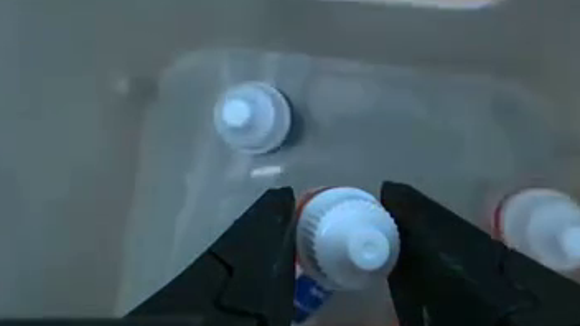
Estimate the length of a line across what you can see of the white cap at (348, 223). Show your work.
True size ≈ 1.7 cm
Edges: (348, 188), (348, 288)
Size in the image = 288 - 188 = 100 px
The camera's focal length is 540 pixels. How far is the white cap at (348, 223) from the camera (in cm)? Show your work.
Depth = focal length * true size / size in the image = 540 * 1.7 / 100 = 9.2 cm
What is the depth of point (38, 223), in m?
0.124
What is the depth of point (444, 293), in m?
0.074
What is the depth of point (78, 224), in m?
0.140
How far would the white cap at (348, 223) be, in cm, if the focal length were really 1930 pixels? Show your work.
Depth = focal length * true size / size in the image = 1930 * 1.7 / 100 = 32.8 cm
